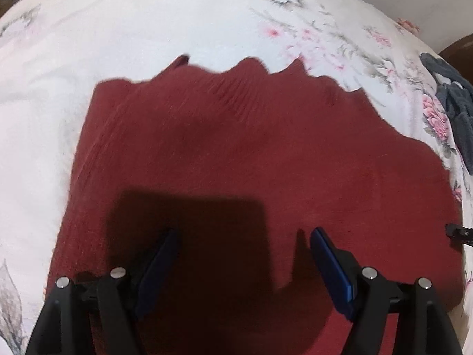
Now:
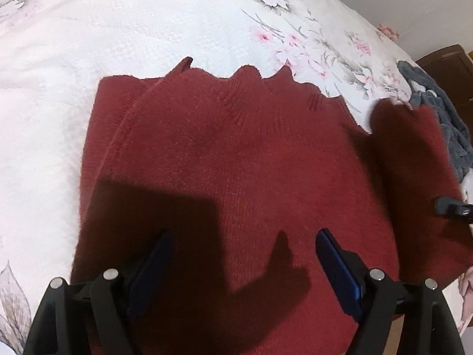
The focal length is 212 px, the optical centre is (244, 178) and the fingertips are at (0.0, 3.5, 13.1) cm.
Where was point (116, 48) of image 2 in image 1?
[116, 55]
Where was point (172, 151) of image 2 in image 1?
[159, 152]
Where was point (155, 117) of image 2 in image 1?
[140, 116]
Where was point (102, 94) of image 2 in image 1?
[95, 99]
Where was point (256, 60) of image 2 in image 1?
[265, 56]
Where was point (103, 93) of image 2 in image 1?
[96, 98]
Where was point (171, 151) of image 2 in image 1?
[158, 152]
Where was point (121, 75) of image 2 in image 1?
[114, 79]
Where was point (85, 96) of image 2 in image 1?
[82, 103]
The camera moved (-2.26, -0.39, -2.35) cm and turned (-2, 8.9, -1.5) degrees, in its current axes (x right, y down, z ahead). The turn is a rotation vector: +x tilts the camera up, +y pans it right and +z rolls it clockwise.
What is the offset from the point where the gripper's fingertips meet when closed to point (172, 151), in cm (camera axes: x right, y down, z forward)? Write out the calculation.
Match in image 1: (159, 152)
Lens distortion: small
Corrected for the turn = (159, 152) rotated by (2, -8.9, 1.5) degrees = (118, 139)
Parallax in x = 118 - 172 = -54 px
Pixels from centre = 118 - 244 = -126 px
Depth = (focal length · move right - pixels from centre · move ahead) / parallax = (212 · (-2.26) - (-126) · (-2.35)) / (-54) = (-479.12 - 296.1) / (-54) = -775.22 / (-54) = 14.4 cm
Right of the camera ≈ -5.1 cm
Down from the camera ≈ -1.9 cm
Offset = (right, down, depth) - fingertips = (-5.1, -1.9, 14.4) - (0.0, 3.5, 13.1) = (-5.1, -5.4, 1.3) cm
Between the fingers? no
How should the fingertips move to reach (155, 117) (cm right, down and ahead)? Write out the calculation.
Match in image 1: (140, 116)
Lens distortion: noticeable, but triangulation still works here
Corrected for the turn = (140, 116) rotated by (2, -8.9, 1.5) degrees = (96, 98)
Parallax in x = 96 - 155 = -59 px
Pixels from centre = 96 - 244 = -148 px
Depth = (focal length · move right - pixels from centre · move ahead) / parallax = (212 · (-2.26) - (-148) · (-2.35)) / (-59) = (-479.12 - 347.8) / (-59) = -826.92 / (-59) = 14.0 cm
Right of the camera ≈ -6.5 cm
Down from the camera ≈ -4.4 cm
Offset = (right, down, depth) - fingertips = (-6.5, -4.4, 14.0) - (0.0, 3.5, 13.1) = (-6.5, -7.9, 0.9) cm
Between the fingers? no
